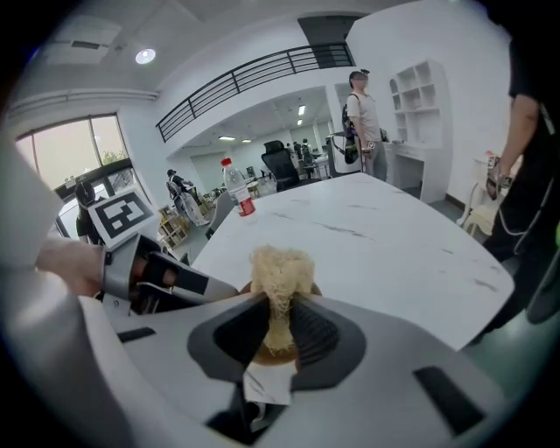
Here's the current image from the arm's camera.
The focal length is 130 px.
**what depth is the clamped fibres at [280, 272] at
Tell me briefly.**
Roughly 10 cm.

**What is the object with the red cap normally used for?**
Holding a drink

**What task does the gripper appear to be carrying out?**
The gripper appears to be grasping a bundle of pale, tangled strands at the table.

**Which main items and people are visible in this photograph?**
Gripper, fibrous bundle, table, bottle, chairs, shelves, people, railing, windows

